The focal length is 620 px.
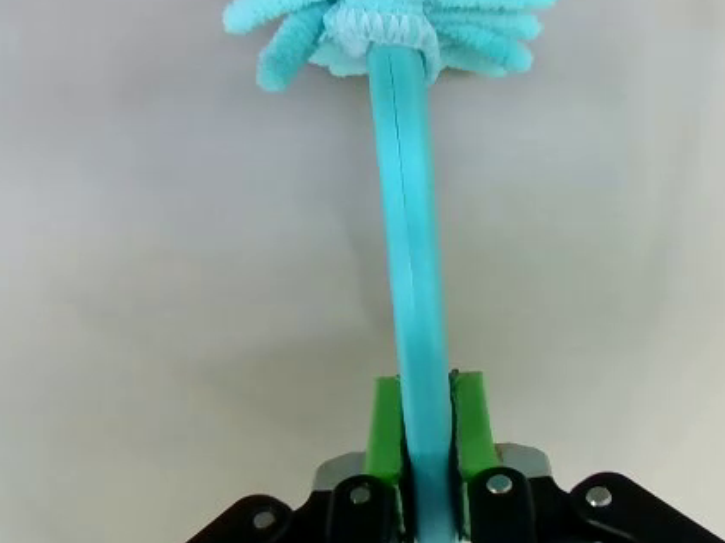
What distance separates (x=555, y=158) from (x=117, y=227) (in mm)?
149

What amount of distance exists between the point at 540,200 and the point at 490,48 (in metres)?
0.087

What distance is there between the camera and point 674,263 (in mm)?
204

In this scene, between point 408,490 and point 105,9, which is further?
point 105,9

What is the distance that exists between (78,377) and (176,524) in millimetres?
72

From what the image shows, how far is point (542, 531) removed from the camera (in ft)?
0.319

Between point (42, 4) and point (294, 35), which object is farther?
point (42, 4)

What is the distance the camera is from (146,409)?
219 mm

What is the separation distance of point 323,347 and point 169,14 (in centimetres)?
12.3

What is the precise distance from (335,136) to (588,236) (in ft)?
0.298

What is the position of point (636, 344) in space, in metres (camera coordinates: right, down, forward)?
(0.099, 0.028, 0.212)

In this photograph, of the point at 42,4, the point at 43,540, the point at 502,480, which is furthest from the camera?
the point at 43,540

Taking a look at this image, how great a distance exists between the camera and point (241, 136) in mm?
194

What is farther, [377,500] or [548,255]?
[548,255]

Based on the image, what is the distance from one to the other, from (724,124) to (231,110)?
6.72 inches

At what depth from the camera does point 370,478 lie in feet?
0.365

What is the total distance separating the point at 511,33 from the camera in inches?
4.79

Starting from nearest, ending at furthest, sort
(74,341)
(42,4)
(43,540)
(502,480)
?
(502,480) → (42,4) → (74,341) → (43,540)

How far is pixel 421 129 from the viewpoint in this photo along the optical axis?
4.44 inches

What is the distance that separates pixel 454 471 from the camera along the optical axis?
121mm

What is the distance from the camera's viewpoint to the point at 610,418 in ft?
0.719

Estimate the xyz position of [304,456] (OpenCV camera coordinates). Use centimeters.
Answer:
(-2.1, 6.8, 22.3)

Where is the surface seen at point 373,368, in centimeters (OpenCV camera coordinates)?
(0.4, 3.4, 21.4)
